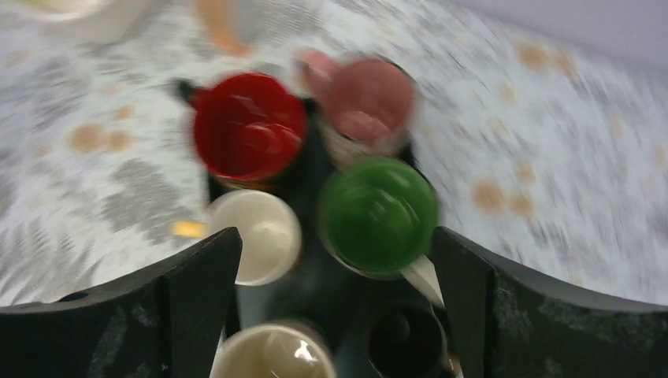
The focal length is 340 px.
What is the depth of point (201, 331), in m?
0.108
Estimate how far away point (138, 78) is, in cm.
44.1
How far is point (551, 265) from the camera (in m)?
0.388
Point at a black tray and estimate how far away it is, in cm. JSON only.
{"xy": [323, 293], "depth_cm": 38.1}
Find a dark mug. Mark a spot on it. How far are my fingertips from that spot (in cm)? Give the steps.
Where the fingertips would meet: pixel (335, 234), depth: about 14.9 cm
Dark mug: pixel (406, 342), depth: about 31.0 cm
Ahead = object depth - fingertip depth = 31.0 - 14.9 = 16.1 cm
Right of the fingertips: about 6.4 cm
Down from the fingertips: about 11.9 cm
Distance = sqrt(ahead^2 + right^2 + down^2) = sqrt(16.1^2 + 6.4^2 + 11.9^2) = 21.0 cm
